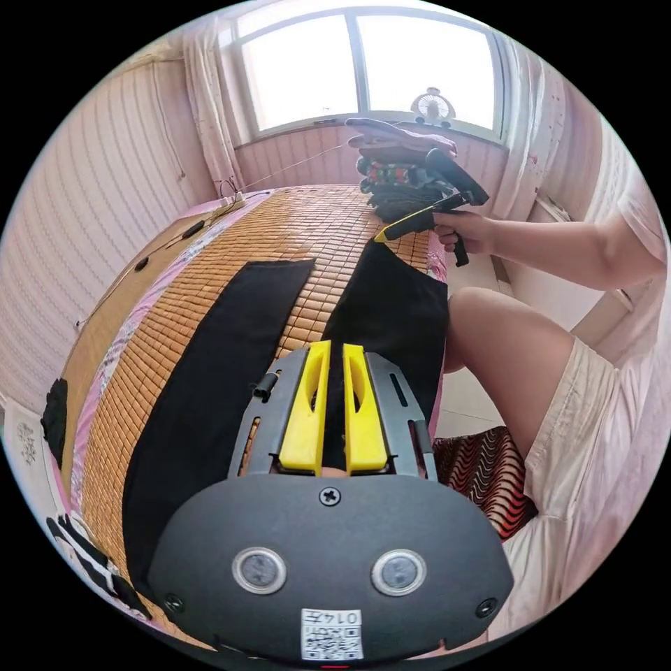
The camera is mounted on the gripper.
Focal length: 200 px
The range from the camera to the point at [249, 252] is 56 centimeters.
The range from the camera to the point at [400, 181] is 46 centimeters.
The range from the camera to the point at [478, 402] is 75 centimeters.
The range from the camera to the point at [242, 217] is 76 centimeters.
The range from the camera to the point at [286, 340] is 36 centimeters.
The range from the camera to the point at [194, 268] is 57 centimeters.
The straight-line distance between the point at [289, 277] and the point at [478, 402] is 94 centimeters.
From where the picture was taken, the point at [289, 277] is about 45 centimeters away.
